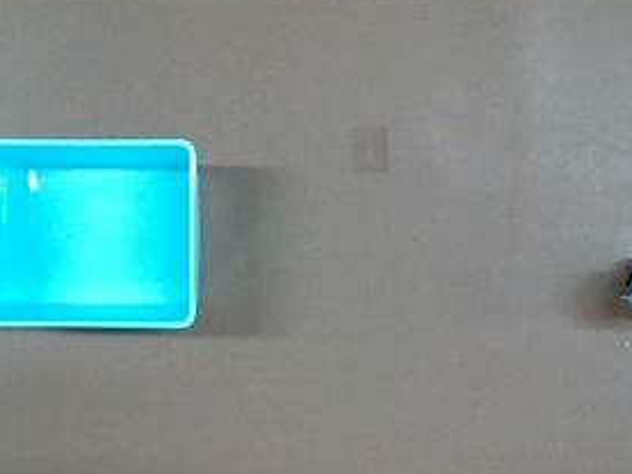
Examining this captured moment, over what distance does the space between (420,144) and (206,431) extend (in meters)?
0.235

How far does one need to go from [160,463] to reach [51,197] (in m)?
0.191

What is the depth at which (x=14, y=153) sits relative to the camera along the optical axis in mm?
533

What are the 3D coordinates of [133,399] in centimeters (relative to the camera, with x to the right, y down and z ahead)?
(-12.1, 10.9, 57.7)

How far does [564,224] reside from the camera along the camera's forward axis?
582 millimetres

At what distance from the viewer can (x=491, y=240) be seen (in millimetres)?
581

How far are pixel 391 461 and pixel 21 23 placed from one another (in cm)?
37.5

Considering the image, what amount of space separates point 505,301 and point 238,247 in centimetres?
17.8

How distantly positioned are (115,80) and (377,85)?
0.170 m

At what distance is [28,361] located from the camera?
57.7 centimetres

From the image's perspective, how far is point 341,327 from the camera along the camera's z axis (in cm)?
57.9

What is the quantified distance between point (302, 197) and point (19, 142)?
7.04 inches

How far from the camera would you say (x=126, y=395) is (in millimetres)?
577

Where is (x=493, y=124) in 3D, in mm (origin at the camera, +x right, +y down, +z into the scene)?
(115, -72, 583)

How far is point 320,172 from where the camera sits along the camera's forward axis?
1.908ft

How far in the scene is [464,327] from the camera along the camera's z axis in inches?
22.83

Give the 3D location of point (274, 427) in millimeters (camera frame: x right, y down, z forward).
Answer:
(-27, 126, 577)

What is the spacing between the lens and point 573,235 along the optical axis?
1.909ft
